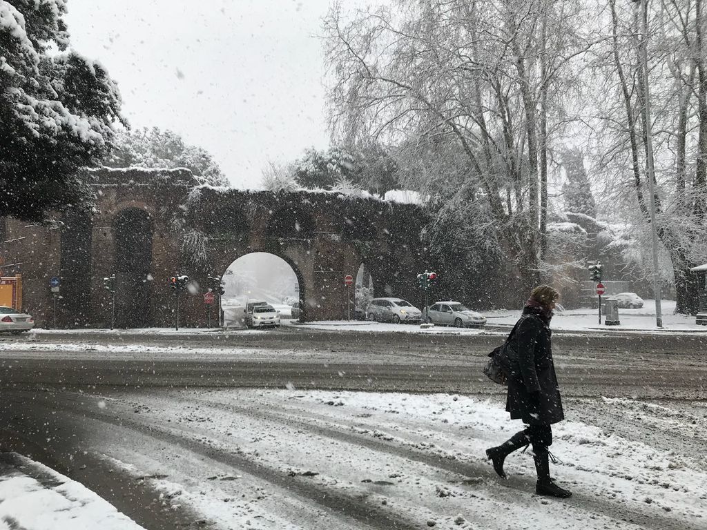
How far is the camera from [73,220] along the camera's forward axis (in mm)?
32469

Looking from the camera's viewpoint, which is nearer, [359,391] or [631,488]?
[631,488]

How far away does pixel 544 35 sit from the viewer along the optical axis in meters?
21.8

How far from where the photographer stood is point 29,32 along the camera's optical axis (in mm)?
8258

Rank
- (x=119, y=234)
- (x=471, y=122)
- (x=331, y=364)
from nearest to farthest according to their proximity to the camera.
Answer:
(x=331, y=364), (x=471, y=122), (x=119, y=234)

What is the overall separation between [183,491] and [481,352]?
11293 mm

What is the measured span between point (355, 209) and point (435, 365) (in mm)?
24535

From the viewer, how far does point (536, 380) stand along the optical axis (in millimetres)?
4152

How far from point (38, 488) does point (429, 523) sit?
3.21 m

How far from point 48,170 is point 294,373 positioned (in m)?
5.88

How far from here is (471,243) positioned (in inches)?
1398

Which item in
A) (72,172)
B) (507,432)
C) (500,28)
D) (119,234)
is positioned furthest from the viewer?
(119,234)

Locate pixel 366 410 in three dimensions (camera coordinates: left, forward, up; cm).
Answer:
(-19, 723, -204)

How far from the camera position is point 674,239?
26.4 m

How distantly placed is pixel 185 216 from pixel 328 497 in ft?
100

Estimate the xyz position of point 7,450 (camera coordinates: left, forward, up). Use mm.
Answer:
(3727, 5582, -1995)

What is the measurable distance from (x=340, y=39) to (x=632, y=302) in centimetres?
3473

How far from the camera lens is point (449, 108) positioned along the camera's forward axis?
2339cm

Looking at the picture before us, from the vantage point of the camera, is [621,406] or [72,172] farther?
[72,172]

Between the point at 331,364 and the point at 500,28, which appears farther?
the point at 500,28

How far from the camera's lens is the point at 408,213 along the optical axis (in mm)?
36812

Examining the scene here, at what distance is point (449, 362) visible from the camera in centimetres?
1241

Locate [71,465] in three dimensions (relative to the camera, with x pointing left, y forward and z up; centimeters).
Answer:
(277, 510, -197)
